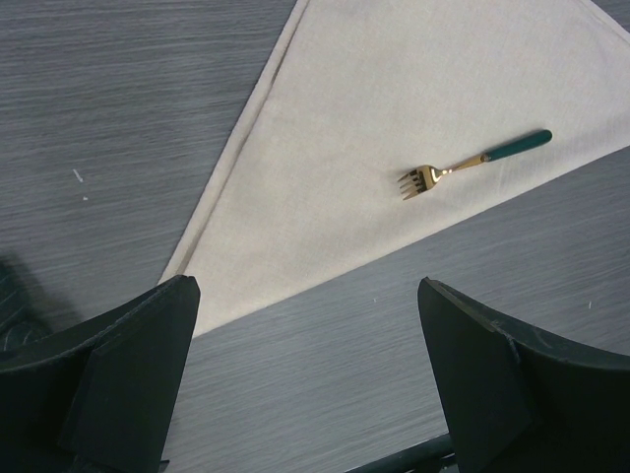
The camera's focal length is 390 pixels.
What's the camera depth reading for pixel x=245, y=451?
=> 36.3 centimeters
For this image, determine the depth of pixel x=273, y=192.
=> 33.4 centimeters
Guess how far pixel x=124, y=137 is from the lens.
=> 29.7 centimeters
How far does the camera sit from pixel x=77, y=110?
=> 28.6 centimeters
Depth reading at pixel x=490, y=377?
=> 9.0 centimeters
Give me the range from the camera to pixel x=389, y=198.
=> 36.7 centimeters
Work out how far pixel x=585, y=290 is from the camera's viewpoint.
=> 45.7 centimeters
